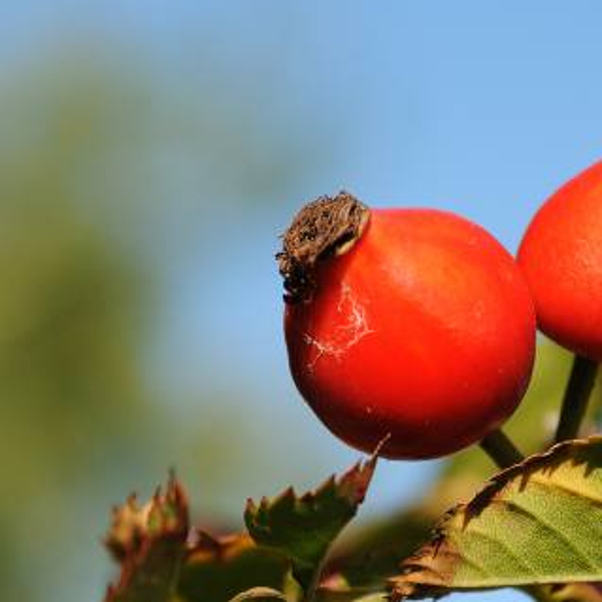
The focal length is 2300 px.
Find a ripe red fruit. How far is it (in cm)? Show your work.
Pixel: (404, 325)
Edges: (297, 216), (499, 423)
Size in pixels = sqrt((499 - 297)^2 + (423 - 216)^2) = 289 px
True size ≈ 2.0 cm
Distance = focal length * true size / size in pixels = 2300 * 2.0 / 289 = 15.9 cm
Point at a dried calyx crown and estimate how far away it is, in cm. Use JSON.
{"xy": [317, 240], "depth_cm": 15.5}
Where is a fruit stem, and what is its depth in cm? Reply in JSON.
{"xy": [576, 399], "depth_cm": 17.2}
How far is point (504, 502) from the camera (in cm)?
15.6
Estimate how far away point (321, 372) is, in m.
0.157
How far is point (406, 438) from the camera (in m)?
0.160
